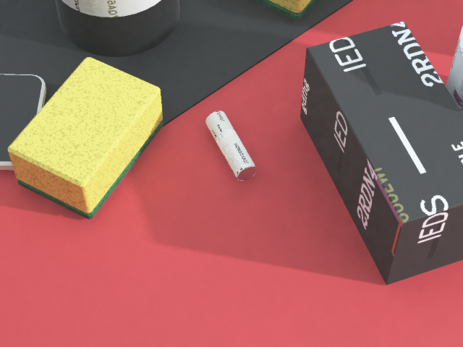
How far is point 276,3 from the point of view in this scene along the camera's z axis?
2.324 ft

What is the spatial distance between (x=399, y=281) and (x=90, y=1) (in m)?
0.270

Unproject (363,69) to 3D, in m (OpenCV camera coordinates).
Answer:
(0.080, -0.063, 0.593)

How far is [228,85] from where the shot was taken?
2.224 ft

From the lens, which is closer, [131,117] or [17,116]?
[131,117]

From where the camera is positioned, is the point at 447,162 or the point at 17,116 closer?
the point at 447,162

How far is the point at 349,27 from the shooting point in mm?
709

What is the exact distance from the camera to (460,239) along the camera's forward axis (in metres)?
0.573

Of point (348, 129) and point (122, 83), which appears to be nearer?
point (348, 129)

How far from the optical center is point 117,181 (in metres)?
0.623

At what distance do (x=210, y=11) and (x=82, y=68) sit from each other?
127 millimetres

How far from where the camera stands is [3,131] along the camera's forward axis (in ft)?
2.107

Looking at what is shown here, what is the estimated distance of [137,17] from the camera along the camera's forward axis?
2.176ft

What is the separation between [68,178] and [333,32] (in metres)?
0.235

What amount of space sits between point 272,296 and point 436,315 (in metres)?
0.097

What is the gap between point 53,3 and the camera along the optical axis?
72.0 centimetres

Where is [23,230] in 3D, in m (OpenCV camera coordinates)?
(-0.130, 0.036, 0.610)
